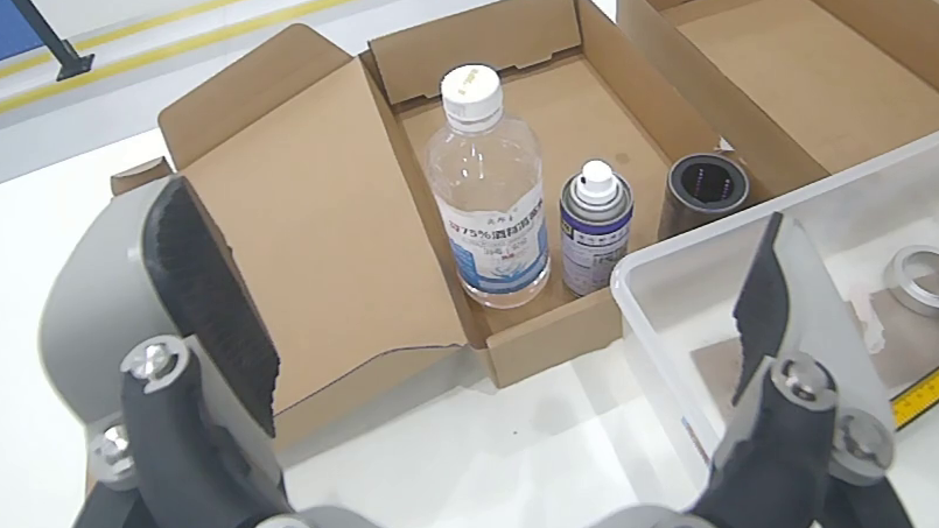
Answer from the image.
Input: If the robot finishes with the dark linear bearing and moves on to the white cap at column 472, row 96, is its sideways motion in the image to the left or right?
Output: Left.
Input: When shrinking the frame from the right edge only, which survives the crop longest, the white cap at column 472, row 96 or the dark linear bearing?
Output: The white cap.
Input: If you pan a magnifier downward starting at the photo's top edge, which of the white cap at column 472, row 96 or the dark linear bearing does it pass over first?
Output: The white cap.
